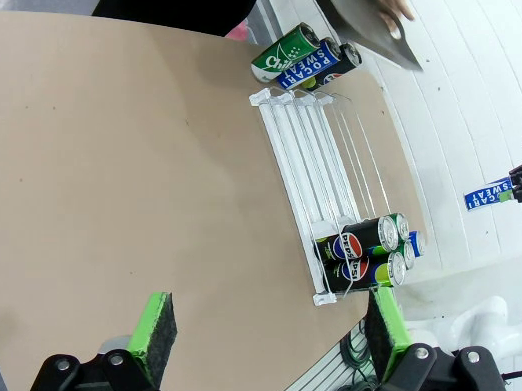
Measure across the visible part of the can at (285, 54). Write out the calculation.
Actual span ~ 4.6 cm
Opposite edges: (276, 42), (292, 64)
Span in the image = sqrt((292 - 276)**2 + (64 - 42)**2) = 27 px
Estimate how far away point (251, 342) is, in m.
0.47
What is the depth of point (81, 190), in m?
0.38
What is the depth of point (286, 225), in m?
0.58
